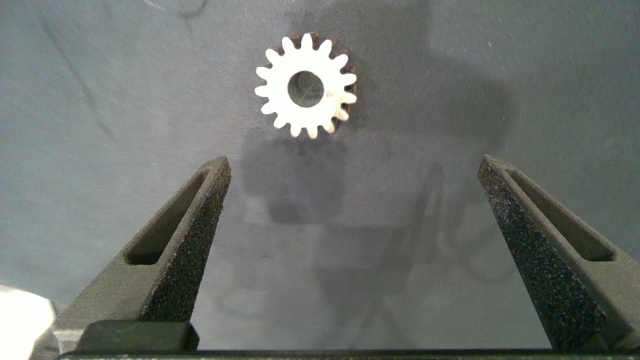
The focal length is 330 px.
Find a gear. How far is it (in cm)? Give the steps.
Position in the image: (303, 59)
Endpoints: (273, 112), (344, 55)
Size in the image = √((344 − 273)² + (112 − 55)²) = 91 px
Actual size ≈ 3.8 cm
Distance from the camera = focal length × actual size ÷ size in the image = 330 × 3.8 ÷ 91 = 13.8 cm
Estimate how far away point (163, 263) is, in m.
0.077
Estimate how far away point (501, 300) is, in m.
0.202
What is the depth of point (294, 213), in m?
0.189
